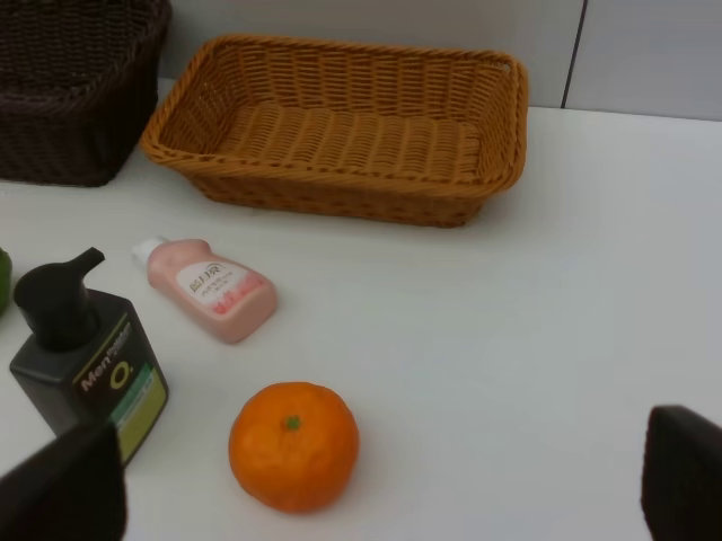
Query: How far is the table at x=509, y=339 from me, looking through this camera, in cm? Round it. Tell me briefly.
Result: Seen from the camera, the table at x=509, y=339 lies at a depth of 46 cm.
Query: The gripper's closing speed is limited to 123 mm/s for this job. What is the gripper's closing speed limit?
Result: 123 mm/s
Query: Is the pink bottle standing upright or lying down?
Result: Lying down
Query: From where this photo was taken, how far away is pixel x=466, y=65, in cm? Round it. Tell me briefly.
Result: Seen from the camera, pixel x=466, y=65 lies at a depth of 61 cm.
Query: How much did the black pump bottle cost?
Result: Can't tell from the photo
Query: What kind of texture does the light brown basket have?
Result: A woven wicker texture
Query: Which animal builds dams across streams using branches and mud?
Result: The beaver
